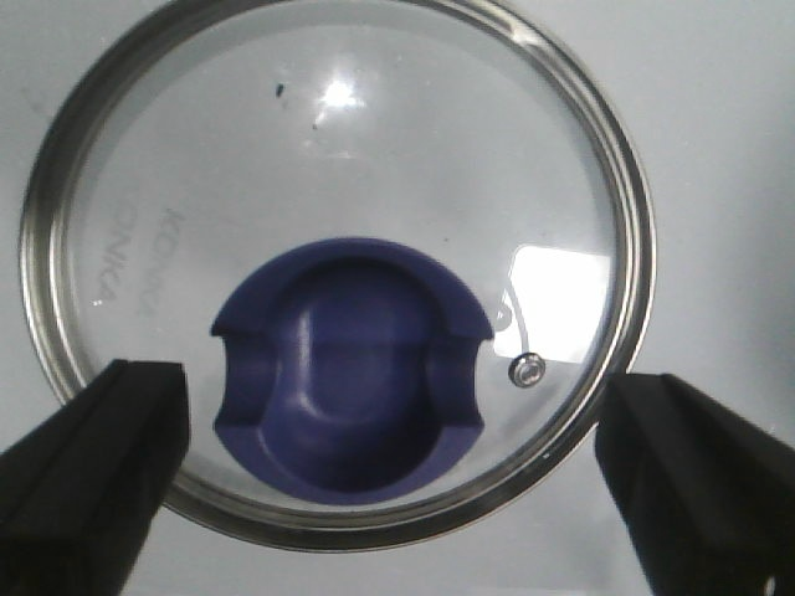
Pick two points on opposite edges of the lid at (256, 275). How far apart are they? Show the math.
Actual size ~ 18.0 cm
Edges: (22, 275), (652, 275)
Size in the image = 652 - 22 = 630 px
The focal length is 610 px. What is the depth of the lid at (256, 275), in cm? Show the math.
Depth = focal length * actual size / size in the image = 610 * 18.0 / 630 = 17.4 cm
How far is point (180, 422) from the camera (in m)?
0.10
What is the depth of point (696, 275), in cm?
18.8
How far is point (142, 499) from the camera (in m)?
0.08
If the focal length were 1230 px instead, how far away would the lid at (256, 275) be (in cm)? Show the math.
Depth = focal length * actual size / size in the image = 1230 * 18.0 / 630 = 35.1 cm
